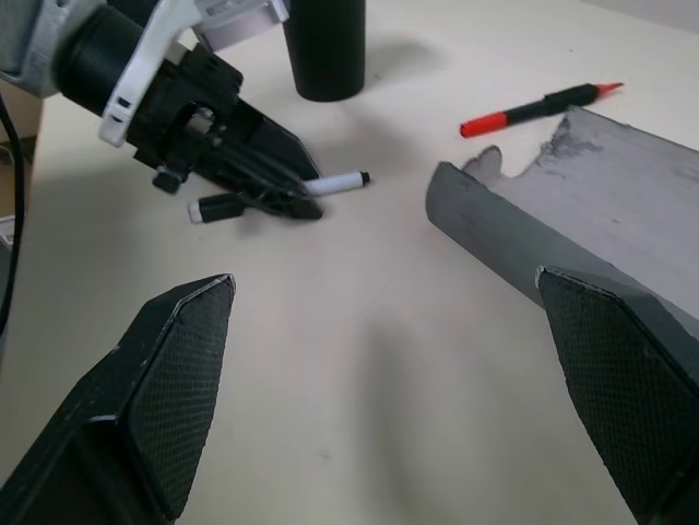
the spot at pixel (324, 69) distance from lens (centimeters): 32.6
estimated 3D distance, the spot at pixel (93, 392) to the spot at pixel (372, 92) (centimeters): 33.8
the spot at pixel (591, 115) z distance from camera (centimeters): 24.1
